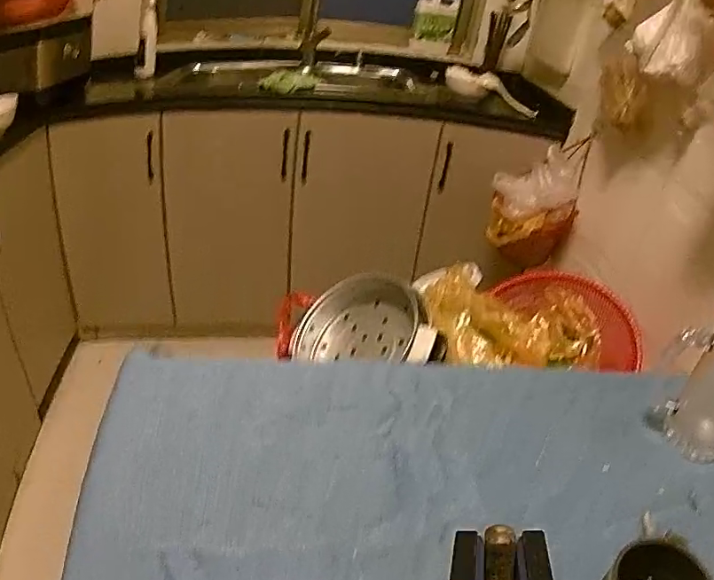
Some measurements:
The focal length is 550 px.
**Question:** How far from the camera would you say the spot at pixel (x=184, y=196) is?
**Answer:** 144.6 cm.

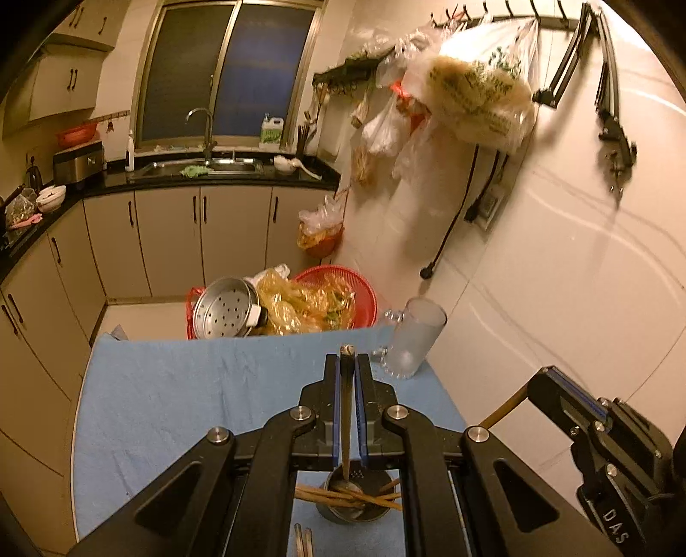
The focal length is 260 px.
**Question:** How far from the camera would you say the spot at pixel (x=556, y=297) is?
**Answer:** 36.3 cm.

